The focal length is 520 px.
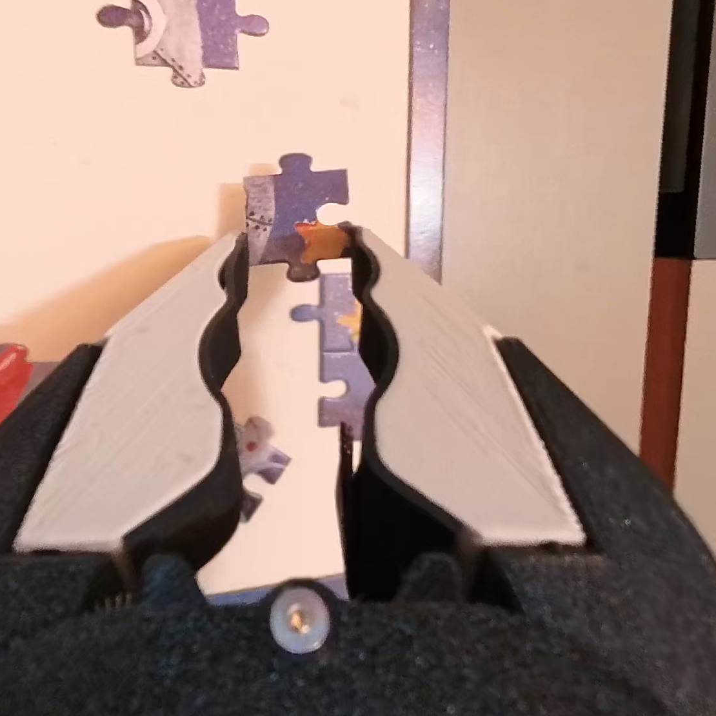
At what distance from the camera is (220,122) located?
15.2 cm

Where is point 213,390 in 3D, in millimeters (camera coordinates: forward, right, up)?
(86, -25, -4)

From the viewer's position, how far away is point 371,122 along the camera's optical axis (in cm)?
16.9

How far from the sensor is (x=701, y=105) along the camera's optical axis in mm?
214

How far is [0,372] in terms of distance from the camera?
0.148m

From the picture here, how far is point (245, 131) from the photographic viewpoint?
0.156m

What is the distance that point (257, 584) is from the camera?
0.194 metres

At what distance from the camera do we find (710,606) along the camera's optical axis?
2.56 inches

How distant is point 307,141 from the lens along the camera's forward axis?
0.534 feet

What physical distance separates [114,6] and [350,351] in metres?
0.132

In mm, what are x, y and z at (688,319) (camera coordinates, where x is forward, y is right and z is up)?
(235, 137, 20)

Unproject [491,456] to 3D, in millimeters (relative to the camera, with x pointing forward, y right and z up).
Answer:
(77, 18, -13)

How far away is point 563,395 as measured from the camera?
0.088m
